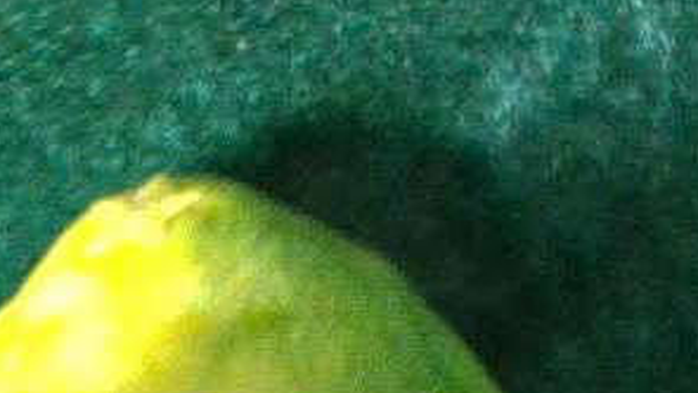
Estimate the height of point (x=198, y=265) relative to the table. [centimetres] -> It's 3.3 cm up.
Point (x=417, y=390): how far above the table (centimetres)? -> It's 3.6 cm up.
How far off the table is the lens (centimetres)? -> It's 14.4 cm up.
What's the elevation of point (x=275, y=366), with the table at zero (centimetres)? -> Its height is 4.1 cm.
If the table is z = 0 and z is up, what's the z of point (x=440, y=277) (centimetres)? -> It's 0.0 cm up.
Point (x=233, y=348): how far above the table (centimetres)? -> Its height is 4.0 cm.
